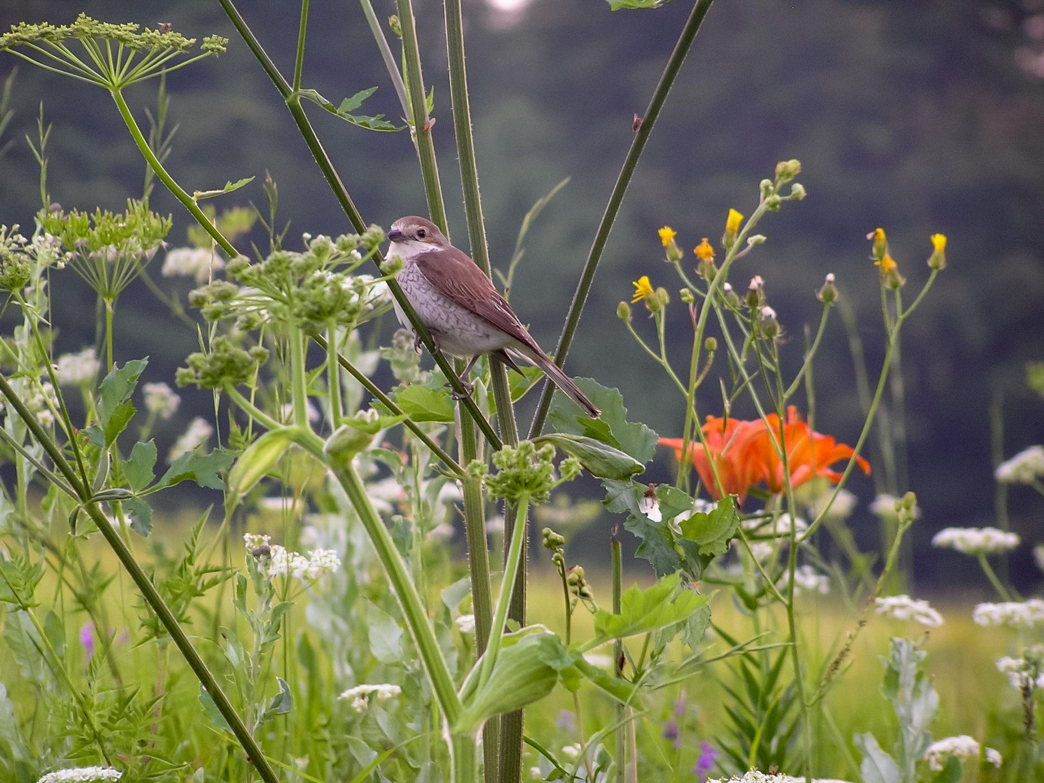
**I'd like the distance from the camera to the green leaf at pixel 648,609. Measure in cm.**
Around 70.7 cm.

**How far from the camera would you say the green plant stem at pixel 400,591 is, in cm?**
Estimated at 66.0 cm.

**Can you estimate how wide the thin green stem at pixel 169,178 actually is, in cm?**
Around 0.5 cm across.

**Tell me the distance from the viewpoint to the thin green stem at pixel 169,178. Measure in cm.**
77.7 cm from the camera.

